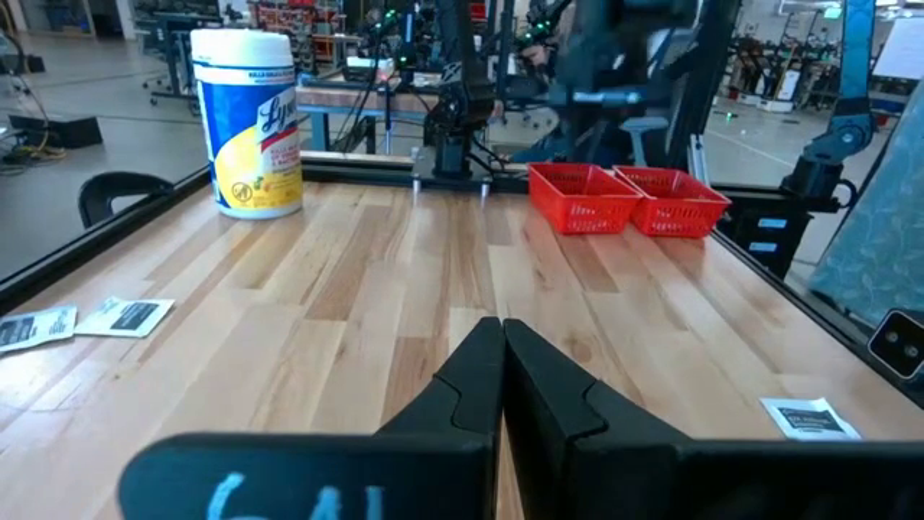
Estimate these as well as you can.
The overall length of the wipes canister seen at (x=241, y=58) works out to 20.9 centimeters.
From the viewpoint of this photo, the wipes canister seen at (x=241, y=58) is 50.1 centimeters away.
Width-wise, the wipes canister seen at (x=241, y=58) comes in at 10.3 centimeters.
